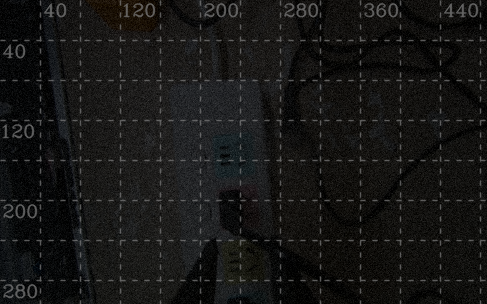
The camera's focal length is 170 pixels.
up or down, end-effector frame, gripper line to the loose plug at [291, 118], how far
Up 0.044 m
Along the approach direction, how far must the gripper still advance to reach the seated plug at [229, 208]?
About 0.028 m
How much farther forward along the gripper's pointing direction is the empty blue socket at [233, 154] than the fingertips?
About 0.065 m
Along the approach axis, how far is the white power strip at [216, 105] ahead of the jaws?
About 0.082 m
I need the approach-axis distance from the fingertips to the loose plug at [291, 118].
About 0.086 m
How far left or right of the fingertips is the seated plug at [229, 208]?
Left 0.010 m
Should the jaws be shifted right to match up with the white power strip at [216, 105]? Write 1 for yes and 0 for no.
0
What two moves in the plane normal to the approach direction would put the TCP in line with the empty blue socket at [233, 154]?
Left 0.009 m; up 0.022 m
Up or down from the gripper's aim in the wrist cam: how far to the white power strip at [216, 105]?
Up 0.056 m
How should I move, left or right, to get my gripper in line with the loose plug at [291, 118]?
Right
